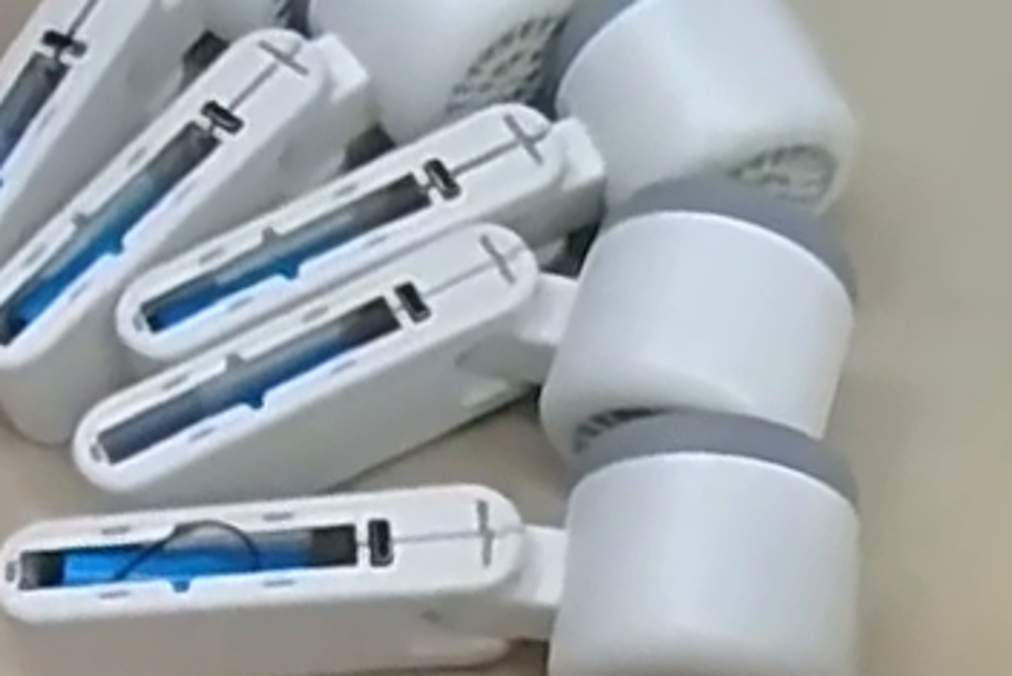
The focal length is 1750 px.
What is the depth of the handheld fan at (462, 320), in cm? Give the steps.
Endpoints: (86, 417), (853, 329)
Physical span: about 16.5 cm
Apparent span = sqrt((853 - 86)^2 + (417 - 329)^2) = 772 px
Distance = focal length * physical span / apparent span = 1750 * 16.5 / 772 = 37.4 cm
